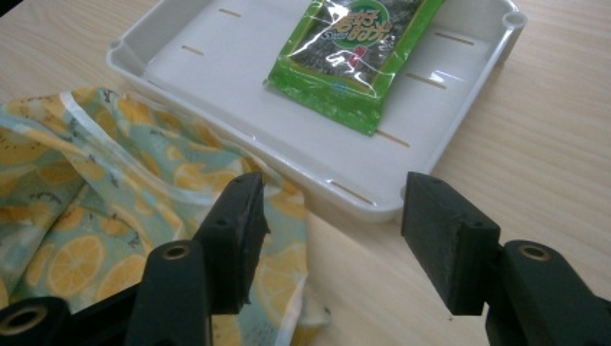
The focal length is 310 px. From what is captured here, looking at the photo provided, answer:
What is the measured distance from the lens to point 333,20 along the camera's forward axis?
10.69 inches

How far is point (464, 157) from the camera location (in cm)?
23.0

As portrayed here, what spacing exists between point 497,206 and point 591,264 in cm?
5.8

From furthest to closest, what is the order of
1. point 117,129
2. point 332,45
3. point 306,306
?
point 332,45
point 117,129
point 306,306

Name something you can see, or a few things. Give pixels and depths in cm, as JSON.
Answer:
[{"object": "bag", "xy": [108, 195], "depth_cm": 22.6}, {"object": "packet", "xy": [353, 55], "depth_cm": 25.6}]

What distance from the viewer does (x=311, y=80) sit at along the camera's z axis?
0.261 m

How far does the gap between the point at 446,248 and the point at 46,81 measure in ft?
1.538

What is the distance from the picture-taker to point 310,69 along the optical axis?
0.262 m

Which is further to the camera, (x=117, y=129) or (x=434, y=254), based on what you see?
(x=117, y=129)

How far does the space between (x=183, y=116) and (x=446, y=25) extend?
0.807 ft

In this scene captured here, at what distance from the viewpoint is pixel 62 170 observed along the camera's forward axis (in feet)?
0.816

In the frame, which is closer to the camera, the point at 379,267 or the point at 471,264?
the point at 471,264

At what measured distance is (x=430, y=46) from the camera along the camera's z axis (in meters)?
0.279

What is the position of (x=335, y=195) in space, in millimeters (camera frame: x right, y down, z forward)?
(19, 15, 202)

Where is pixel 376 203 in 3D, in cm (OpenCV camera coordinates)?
(5.2, 2.3, 22.8)

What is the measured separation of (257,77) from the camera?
303mm

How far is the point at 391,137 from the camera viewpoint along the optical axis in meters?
0.248

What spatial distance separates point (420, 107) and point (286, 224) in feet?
0.471
